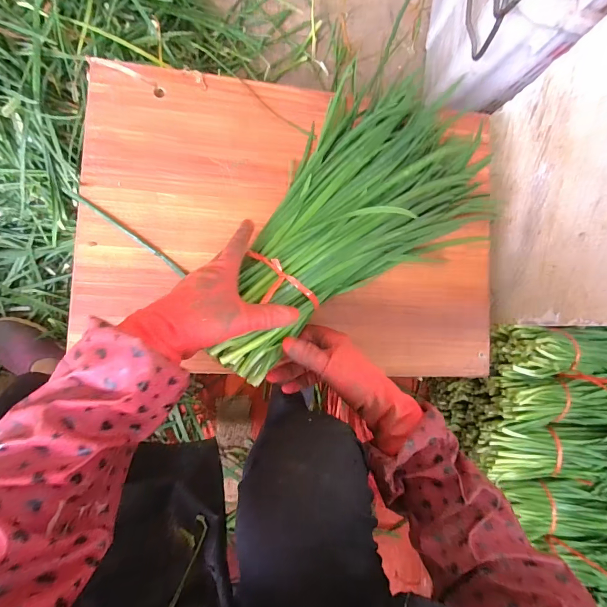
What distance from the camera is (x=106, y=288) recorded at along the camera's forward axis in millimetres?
419

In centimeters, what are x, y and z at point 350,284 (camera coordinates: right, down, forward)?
(5.4, -2.2, 40.3)

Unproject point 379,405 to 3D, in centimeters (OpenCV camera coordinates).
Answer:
(7.6, 10.2, 34.8)

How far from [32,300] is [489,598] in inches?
31.33

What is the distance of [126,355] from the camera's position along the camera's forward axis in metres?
0.242

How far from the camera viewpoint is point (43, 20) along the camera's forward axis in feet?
1.705

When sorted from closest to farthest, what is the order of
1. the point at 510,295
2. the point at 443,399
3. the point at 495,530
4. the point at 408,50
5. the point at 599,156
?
the point at 495,530
the point at 599,156
the point at 510,295
the point at 443,399
the point at 408,50

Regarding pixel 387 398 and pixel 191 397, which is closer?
pixel 387 398

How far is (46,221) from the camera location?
0.605 m

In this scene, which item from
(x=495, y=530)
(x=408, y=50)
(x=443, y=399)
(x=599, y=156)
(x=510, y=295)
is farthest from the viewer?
(x=408, y=50)

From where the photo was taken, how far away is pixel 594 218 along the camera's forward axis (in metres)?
0.442

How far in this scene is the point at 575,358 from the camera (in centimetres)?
56.9

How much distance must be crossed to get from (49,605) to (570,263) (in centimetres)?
62.3

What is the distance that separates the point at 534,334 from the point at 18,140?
0.839 metres

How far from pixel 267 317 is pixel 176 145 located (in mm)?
282

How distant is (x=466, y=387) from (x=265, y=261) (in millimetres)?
468

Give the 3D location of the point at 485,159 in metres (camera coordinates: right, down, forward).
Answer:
(0.265, -0.210, 0.511)

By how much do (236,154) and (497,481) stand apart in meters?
0.622

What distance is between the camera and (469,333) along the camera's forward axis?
0.491 meters

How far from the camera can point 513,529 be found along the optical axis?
1.099 ft

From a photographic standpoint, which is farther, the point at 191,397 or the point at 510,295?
the point at 191,397

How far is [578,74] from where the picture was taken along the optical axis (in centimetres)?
46.2

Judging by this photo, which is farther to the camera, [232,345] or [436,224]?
[436,224]
